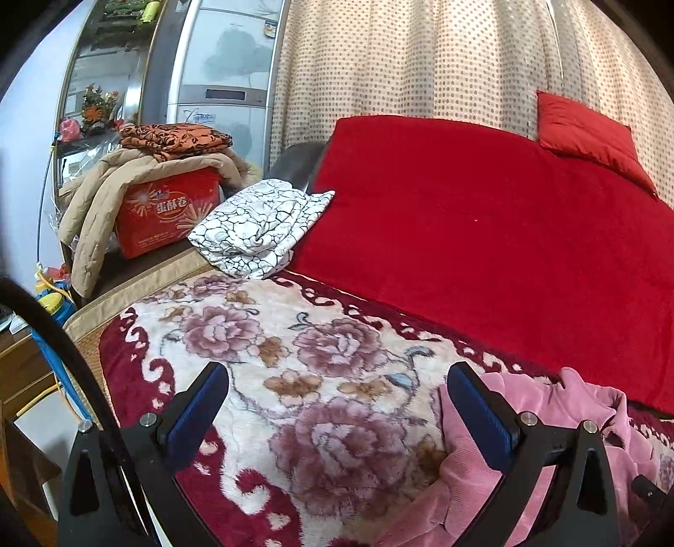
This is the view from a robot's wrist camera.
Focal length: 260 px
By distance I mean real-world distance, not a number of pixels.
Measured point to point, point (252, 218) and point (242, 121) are 68.6cm apart.
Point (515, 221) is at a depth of 43.9cm.
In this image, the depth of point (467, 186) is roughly 50.0cm.
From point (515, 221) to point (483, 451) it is 53.7cm.
